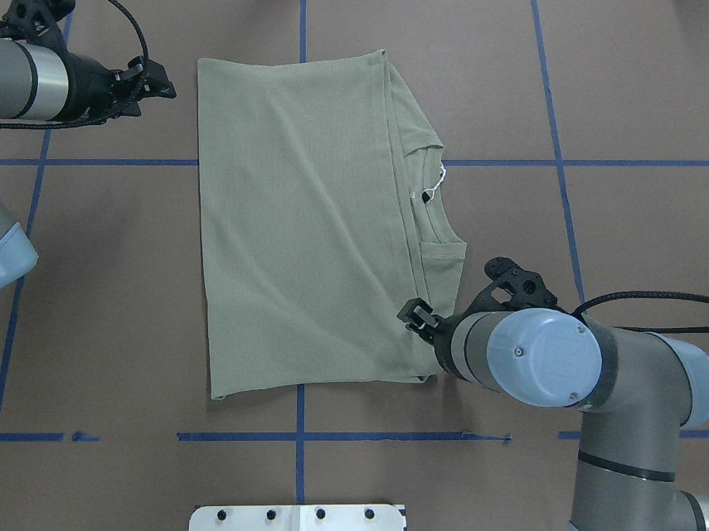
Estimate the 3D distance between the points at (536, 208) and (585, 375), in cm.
46.8
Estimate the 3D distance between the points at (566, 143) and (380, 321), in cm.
42.0
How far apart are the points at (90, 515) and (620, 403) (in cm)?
62.0
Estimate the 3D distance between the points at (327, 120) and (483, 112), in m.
0.254
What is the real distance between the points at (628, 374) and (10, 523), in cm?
71.8
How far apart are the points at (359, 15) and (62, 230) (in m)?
0.601
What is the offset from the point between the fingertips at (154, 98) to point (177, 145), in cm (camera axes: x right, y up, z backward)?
-0.2, -4.2, -13.4
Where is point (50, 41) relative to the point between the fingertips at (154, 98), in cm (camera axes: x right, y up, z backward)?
-7.1, 2.9, 14.7
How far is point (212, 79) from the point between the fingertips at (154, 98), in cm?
18.1
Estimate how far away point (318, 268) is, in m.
0.829
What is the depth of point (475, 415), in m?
0.768
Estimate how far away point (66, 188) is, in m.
0.881
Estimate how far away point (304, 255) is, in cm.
83.3
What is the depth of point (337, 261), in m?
0.834
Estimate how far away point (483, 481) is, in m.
0.739
